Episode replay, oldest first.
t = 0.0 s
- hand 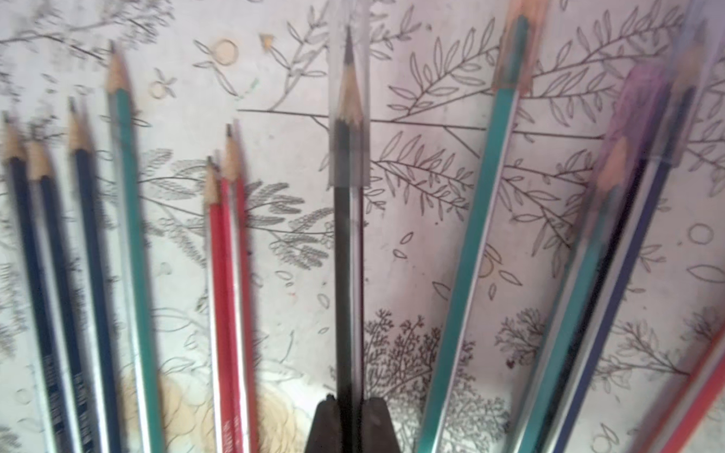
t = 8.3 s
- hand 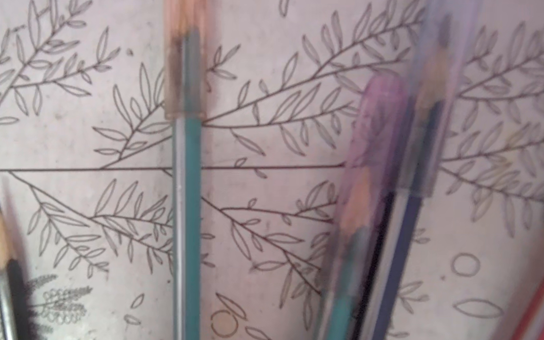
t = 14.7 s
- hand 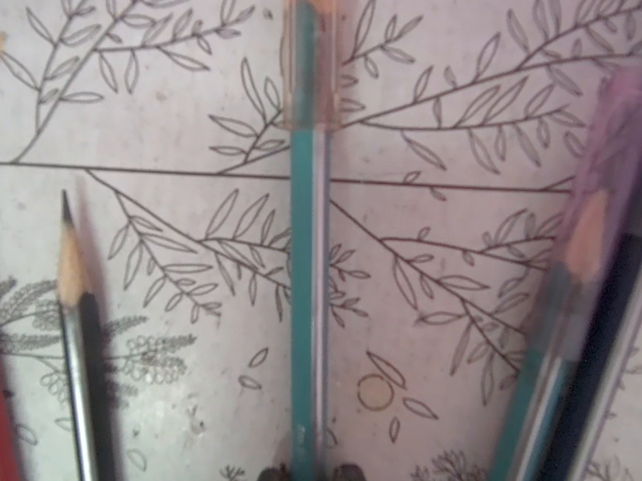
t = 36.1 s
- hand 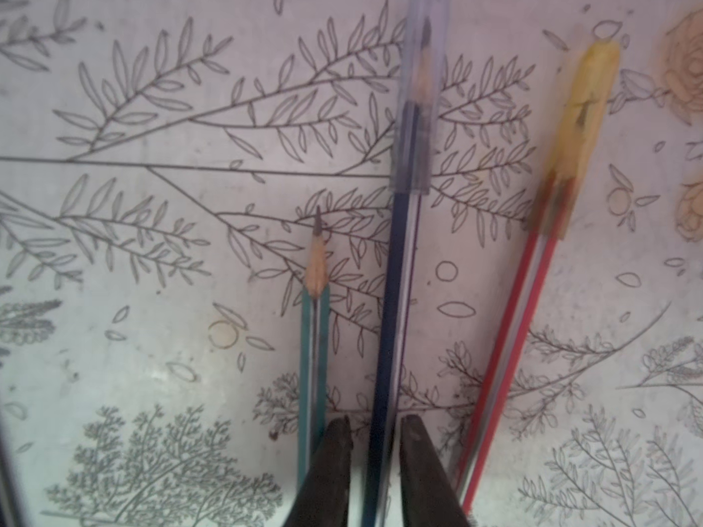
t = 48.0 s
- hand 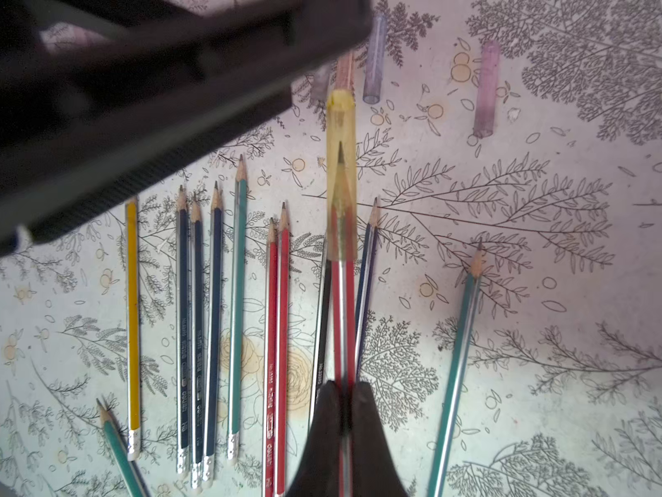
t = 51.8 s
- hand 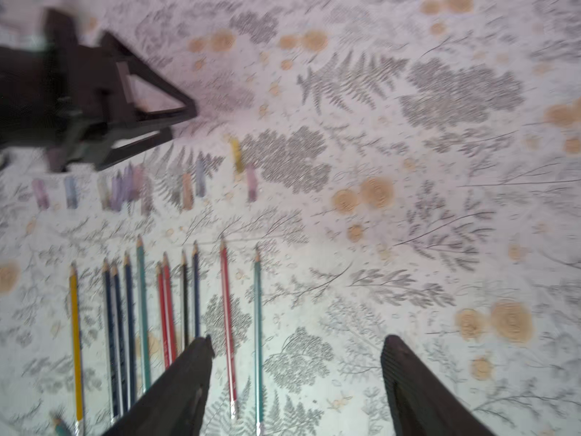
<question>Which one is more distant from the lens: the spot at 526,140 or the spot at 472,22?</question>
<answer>I'd go with the spot at 472,22.</answer>
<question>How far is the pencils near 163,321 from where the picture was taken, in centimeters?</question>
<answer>That's 28.9 centimeters.</answer>
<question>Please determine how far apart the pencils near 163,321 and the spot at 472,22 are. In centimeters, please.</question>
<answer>I get 56.4 centimeters.</answer>
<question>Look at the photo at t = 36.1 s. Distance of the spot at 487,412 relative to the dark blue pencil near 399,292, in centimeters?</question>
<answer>Straight line: 4.8 centimeters.</answer>
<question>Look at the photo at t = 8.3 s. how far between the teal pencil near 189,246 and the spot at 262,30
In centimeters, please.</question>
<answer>It's about 5.4 centimeters.</answer>
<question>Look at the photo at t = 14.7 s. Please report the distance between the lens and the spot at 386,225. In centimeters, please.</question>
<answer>That's 9.0 centimeters.</answer>
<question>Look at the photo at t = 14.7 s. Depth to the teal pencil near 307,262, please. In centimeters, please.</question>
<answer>Its depth is about 8.9 centimeters.</answer>
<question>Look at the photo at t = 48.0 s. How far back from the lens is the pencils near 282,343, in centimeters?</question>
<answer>Roughly 17.6 centimeters.</answer>
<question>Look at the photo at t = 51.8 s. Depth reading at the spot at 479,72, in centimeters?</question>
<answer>I'd estimate 32.8 centimeters.</answer>
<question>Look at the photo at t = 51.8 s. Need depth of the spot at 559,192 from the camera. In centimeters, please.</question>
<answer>Around 27.8 centimeters.</answer>
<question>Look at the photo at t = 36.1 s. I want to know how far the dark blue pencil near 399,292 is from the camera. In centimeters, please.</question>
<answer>The depth is 9.1 centimeters.</answer>
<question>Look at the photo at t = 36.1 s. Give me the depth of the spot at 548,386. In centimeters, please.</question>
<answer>I'd say 10.5 centimeters.</answer>
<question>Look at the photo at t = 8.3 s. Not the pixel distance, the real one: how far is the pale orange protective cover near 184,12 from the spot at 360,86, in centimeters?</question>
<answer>The distance is about 4.6 centimeters.</answer>
